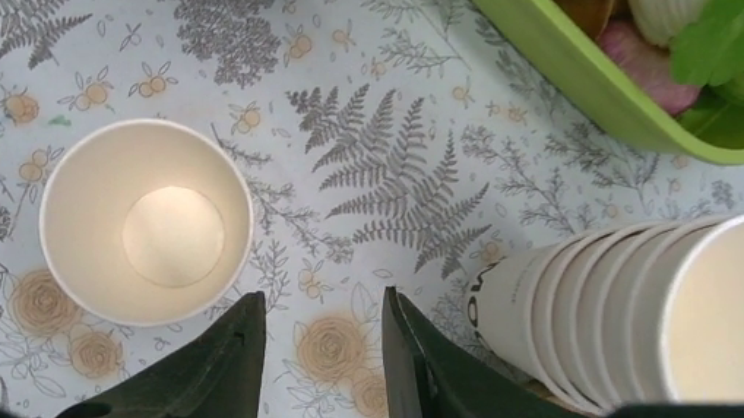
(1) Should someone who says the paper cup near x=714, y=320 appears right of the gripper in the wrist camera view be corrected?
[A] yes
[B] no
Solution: [B]
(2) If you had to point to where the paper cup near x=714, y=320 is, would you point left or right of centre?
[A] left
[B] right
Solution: [B]
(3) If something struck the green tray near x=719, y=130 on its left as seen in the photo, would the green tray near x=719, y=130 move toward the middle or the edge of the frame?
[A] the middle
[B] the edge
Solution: [B]
